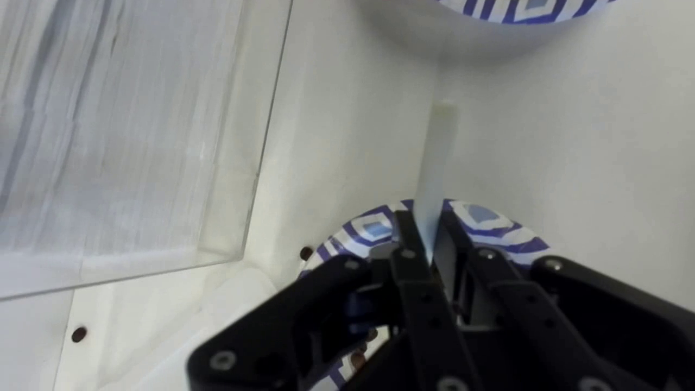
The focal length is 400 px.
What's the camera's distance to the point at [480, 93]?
0.232 m
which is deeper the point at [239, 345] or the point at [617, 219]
The point at [617, 219]
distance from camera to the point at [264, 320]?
0.095 m
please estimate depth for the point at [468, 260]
0.127 m
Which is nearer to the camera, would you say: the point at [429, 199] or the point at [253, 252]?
The point at [429, 199]
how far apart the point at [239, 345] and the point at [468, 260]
0.074 m
